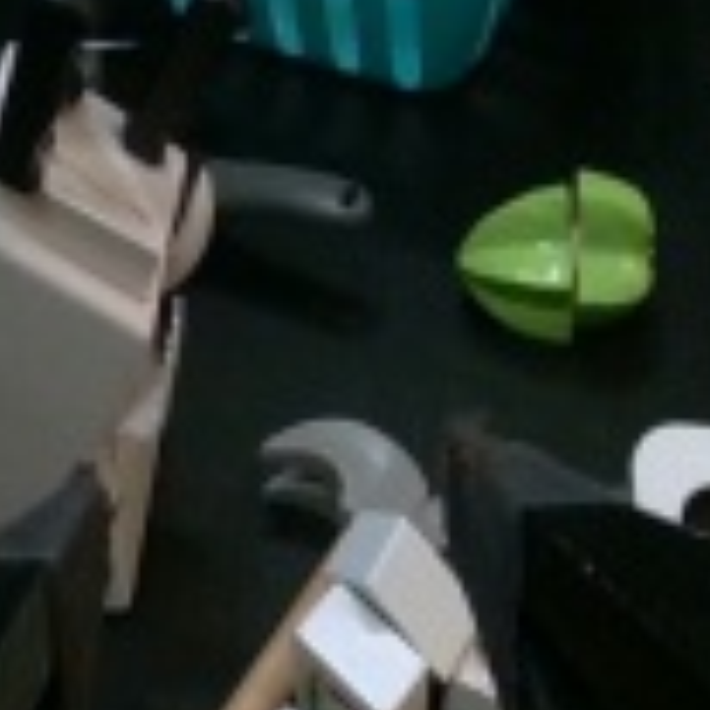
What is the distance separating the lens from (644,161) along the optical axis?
0.505 m

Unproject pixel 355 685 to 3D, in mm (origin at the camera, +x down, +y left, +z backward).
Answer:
(70, 0, -310)

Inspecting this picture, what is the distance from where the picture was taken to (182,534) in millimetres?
388

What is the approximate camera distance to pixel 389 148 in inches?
20.14

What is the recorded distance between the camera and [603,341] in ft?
1.449

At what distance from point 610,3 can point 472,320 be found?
20.2 centimetres

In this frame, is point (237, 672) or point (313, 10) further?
point (313, 10)

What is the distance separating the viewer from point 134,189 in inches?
12.52

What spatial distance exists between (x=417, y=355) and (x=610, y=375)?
2.95 inches

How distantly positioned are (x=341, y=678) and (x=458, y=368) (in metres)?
0.145

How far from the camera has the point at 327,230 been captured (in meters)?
0.480

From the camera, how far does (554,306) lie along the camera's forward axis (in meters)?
0.426

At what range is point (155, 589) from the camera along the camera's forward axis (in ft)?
1.229

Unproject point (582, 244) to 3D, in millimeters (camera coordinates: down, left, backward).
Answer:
(-32, -86, -423)

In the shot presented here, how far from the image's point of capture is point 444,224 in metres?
0.481

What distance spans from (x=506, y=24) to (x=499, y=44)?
16 millimetres

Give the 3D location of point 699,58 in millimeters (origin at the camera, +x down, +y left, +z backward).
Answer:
(-111, -170, -551)

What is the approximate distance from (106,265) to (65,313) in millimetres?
15

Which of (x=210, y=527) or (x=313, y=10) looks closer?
(x=210, y=527)

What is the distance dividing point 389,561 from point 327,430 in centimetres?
6.8
